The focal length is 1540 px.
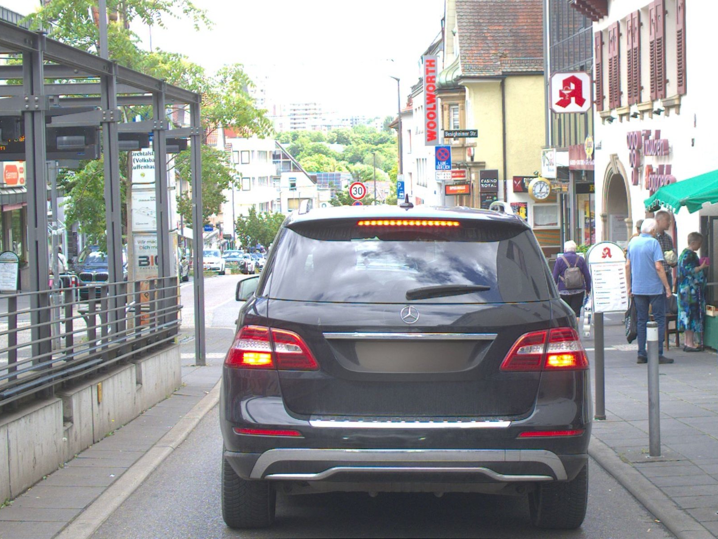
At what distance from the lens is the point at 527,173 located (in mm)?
56883

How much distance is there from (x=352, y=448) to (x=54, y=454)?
319cm

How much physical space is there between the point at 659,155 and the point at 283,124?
19.7 feet

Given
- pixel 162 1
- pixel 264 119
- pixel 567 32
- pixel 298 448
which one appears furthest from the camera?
pixel 567 32

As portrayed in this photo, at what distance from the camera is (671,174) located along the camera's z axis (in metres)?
23.5

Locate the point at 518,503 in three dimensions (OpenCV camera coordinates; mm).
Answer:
(849, 1236, 8168)

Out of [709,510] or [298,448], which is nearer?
[298,448]

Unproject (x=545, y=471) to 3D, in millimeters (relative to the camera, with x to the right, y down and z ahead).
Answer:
(895, 962, 7365)

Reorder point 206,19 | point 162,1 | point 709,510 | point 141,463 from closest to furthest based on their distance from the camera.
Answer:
point 709,510 → point 141,463 → point 206,19 → point 162,1

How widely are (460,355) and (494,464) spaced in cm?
54

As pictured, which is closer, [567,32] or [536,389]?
[536,389]

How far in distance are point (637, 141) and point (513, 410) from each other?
20.5 metres

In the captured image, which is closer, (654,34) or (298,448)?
(298,448)

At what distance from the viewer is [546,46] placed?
5721 cm

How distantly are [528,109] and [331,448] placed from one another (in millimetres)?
50326

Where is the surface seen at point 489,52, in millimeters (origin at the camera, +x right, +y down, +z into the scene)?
(4875, -8018, 57159)

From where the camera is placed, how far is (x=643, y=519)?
8.73 meters

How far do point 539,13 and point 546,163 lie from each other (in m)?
5.81

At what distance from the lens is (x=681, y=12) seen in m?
23.0

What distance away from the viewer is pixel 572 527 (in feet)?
26.3

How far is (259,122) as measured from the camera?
22.2 meters

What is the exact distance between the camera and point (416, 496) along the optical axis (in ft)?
25.0

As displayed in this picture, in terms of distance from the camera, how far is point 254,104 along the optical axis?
22043 millimetres
